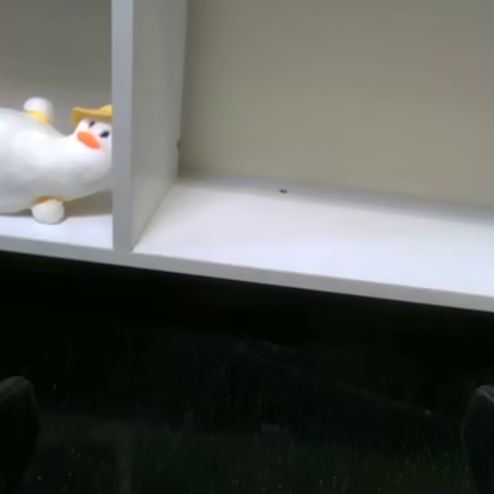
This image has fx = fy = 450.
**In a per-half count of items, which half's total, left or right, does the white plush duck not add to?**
Right.

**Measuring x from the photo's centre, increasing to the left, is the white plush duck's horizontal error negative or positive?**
Positive.

